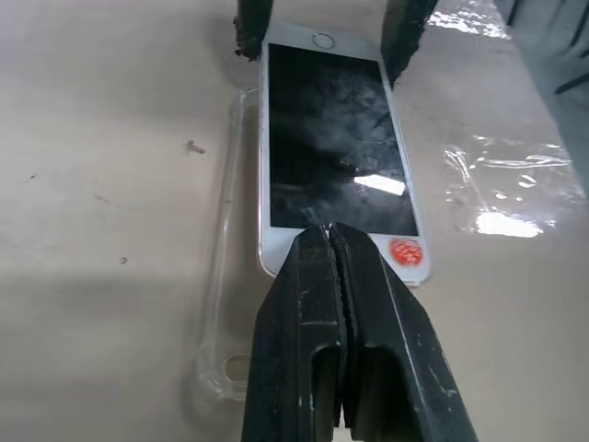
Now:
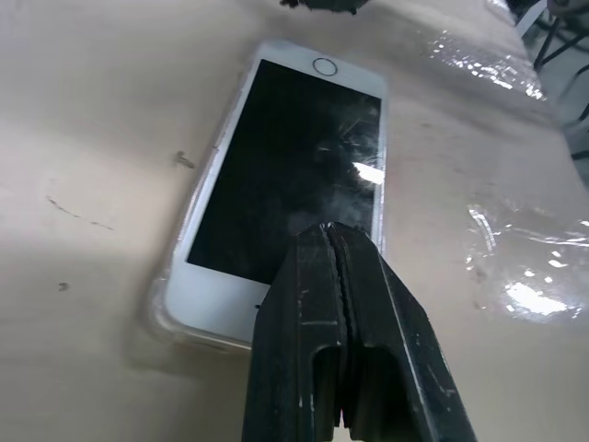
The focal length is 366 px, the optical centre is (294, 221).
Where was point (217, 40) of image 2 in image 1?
[201, 37]
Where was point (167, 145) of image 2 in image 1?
[178, 138]
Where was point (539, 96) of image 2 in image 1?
[503, 35]
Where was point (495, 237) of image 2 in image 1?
[470, 170]
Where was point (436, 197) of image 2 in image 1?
[414, 144]
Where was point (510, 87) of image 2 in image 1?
[476, 32]
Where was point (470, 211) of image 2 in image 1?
[445, 151]
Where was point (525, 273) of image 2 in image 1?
[499, 196]
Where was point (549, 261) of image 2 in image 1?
[520, 183]
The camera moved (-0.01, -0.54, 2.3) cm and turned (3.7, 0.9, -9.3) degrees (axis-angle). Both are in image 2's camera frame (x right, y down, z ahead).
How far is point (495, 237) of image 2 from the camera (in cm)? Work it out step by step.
Same point in image 1: (470, 170)
Lens distortion: small
With the camera's turn undone = (470, 170) rotated by (-3.7, -0.9, 9.3) degrees = (466, 222)
Parallax in x = 466 − 495 = -29 px
Pixels from centre = 466 − 294 = 172 px
Depth = (focal length × move right − pixels from centre × move ahead) / parallax = (366 × (-0.01) − 172 × 2.3) / (-29) = (-3.66 − 395.6) / (-29) = -399.26 / (-29) = 13.8 cm
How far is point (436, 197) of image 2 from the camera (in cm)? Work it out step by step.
Same point in image 1: (414, 144)
Lens distortion: small
With the camera's turn undone = (414, 144) rotated by (-3.7, -0.9, 9.3) degrees = (415, 188)
Parallax in x = 415 − 436 = -21 px
Pixels from centre = 415 − 294 = 121 px
Depth = (focal length × move right − pixels from centre × move ahead) / parallax = (366 × (-0.01) − 121 × 2.3) / (-21) = (-3.66 − 278.3) / (-21) = -281.96 / (-21) = 13.4 cm
